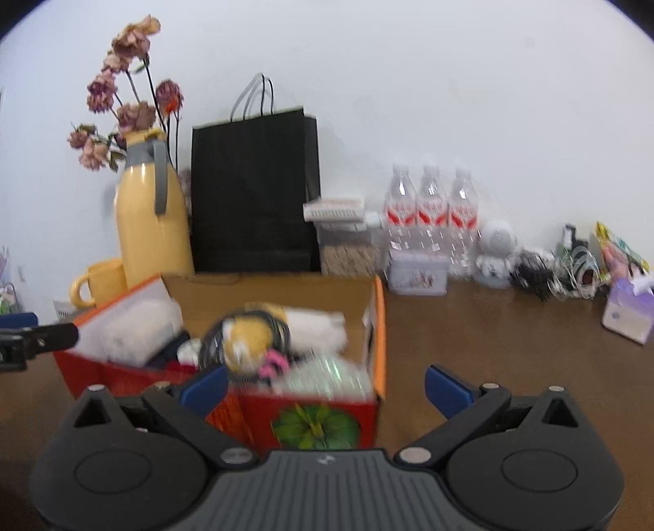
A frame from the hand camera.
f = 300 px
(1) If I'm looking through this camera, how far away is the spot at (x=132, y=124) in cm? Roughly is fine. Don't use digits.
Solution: forty-two centimetres
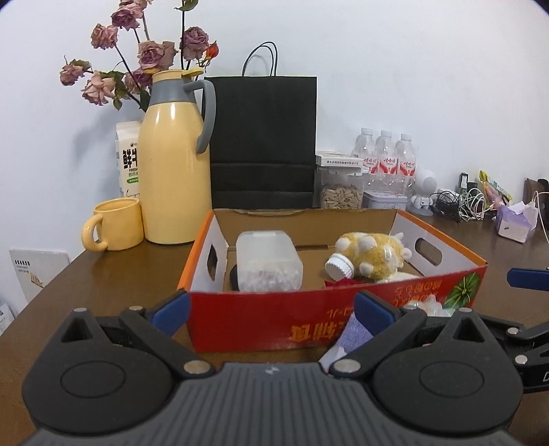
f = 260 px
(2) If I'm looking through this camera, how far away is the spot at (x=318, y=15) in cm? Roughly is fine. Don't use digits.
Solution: fifty-two centimetres
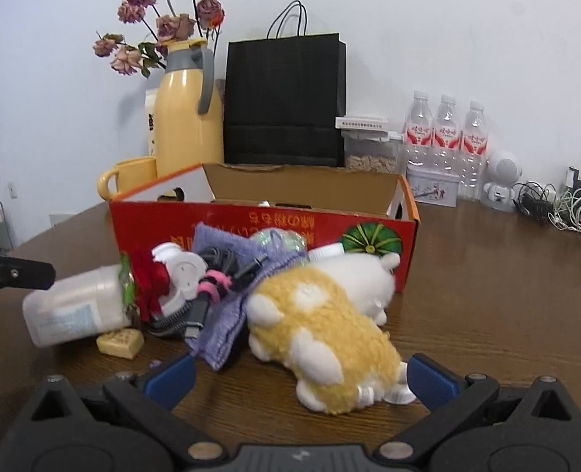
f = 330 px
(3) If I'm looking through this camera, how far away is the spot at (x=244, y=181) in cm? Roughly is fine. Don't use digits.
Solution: fifty-three centimetres
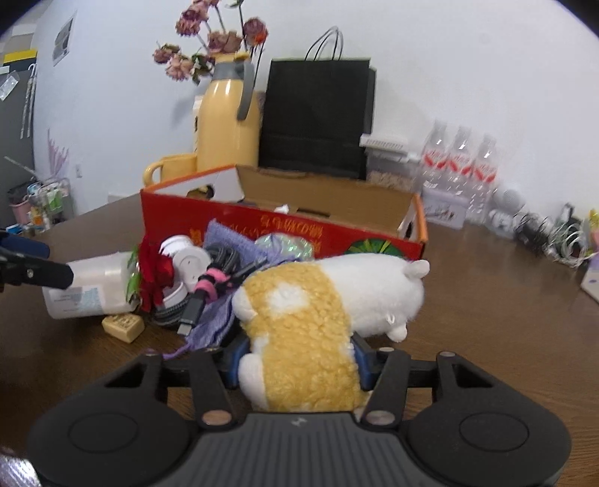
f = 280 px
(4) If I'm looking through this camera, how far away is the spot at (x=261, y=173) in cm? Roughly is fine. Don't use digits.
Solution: forty-eight centimetres
